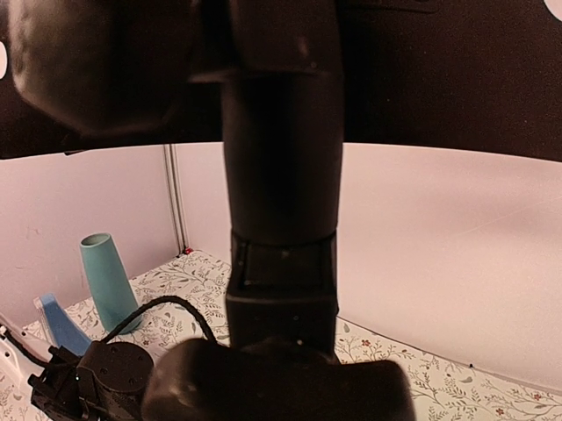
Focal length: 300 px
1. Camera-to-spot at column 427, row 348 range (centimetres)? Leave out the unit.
50.2
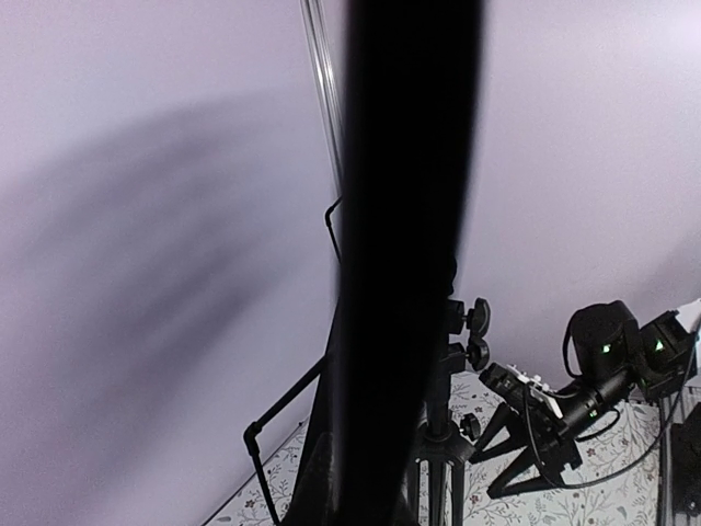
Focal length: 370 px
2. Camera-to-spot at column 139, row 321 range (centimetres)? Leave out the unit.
44.8
